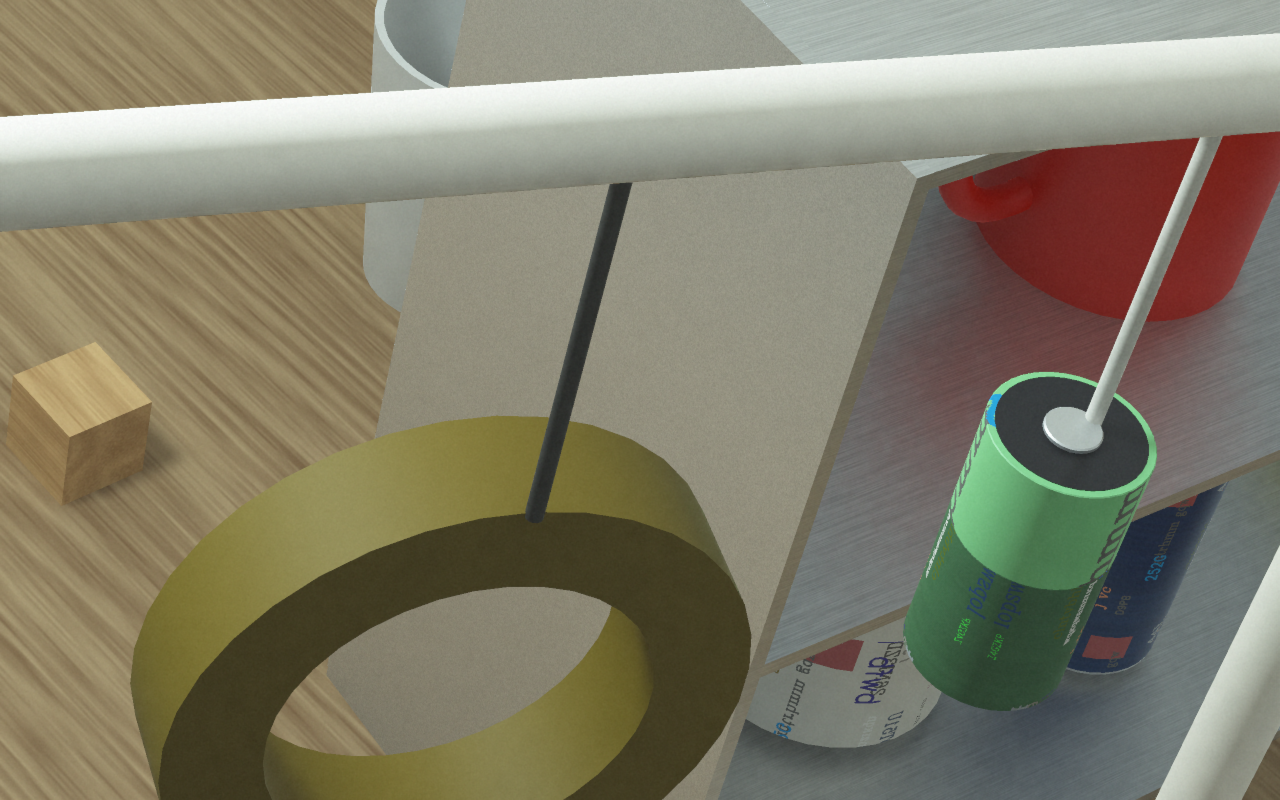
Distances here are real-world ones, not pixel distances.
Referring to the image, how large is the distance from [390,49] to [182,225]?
12.5 cm

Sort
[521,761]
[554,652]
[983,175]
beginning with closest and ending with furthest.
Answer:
[521,761] → [554,652] → [983,175]

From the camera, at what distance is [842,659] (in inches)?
39.29

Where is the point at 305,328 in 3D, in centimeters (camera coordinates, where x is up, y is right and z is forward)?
(2.4, -11.4, 112.9)

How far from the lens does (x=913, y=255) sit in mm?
956

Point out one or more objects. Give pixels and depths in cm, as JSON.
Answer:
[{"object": "battery", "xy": [1027, 541], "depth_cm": 61.3}, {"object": "block", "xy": [78, 423], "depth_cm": 103.2}]

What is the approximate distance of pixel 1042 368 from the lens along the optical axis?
0.931m

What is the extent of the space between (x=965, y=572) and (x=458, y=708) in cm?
35.3

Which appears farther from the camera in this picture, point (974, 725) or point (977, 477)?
point (974, 725)

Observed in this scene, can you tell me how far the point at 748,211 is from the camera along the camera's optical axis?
2.522ft

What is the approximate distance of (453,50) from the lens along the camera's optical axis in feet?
3.724

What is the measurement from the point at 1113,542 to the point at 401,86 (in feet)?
1.643

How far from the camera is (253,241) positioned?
3.789ft

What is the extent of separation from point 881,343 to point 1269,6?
177 millimetres

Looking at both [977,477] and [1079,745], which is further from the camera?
[1079,745]

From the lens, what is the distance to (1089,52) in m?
0.547

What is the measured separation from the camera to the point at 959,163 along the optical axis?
2.369 feet

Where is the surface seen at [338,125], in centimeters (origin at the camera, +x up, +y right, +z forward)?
(4.1, -4.5, 49.6)
